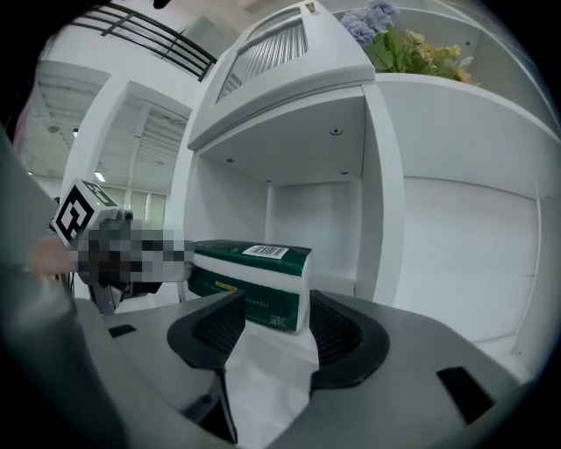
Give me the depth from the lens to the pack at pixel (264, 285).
Around 0.110 meters.
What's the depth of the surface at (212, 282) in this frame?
Around 0.131 meters.
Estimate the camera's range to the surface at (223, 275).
Around 0.131 meters.
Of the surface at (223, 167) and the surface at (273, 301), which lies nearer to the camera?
The surface at (273, 301).
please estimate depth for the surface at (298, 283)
Around 0.107 meters.
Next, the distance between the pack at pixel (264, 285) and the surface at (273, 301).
Around 0.016 meters.
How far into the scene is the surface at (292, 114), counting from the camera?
Around 0.117 meters.
